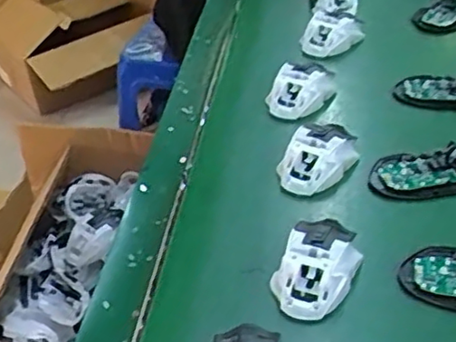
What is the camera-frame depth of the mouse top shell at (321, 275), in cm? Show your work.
Opposite edges: (336, 220), (294, 319)
Real span parallel to the image plane ≈ 9.6 cm
Span in the image = √((336 − 294)² + (319 − 220)²) = 108 px
Focal length ≈ 660 px
Distance = focal length × real span / span in the image = 660 × 9.6 / 108 = 58.7 cm
